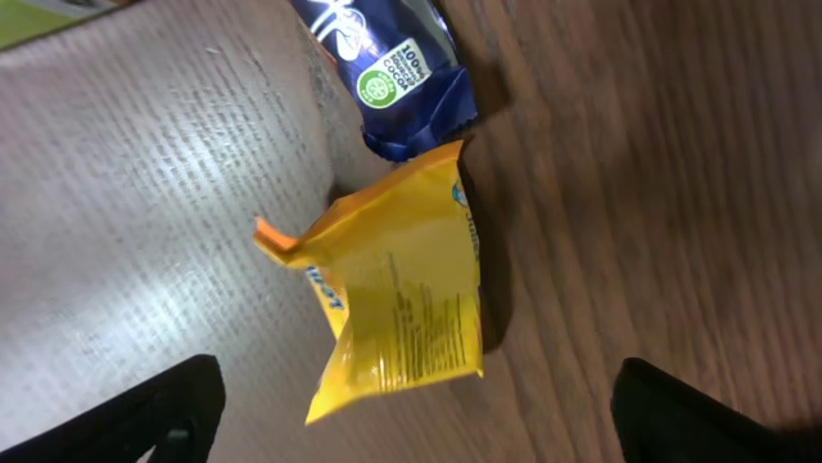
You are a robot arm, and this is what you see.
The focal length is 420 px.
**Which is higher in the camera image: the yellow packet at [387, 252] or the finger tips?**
the yellow packet at [387, 252]

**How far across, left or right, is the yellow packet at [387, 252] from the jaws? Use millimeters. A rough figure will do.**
left: 6

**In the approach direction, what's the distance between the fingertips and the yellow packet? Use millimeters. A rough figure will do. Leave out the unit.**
26

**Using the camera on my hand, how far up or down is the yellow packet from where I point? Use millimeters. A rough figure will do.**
up: 19

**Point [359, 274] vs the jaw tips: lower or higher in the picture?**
higher

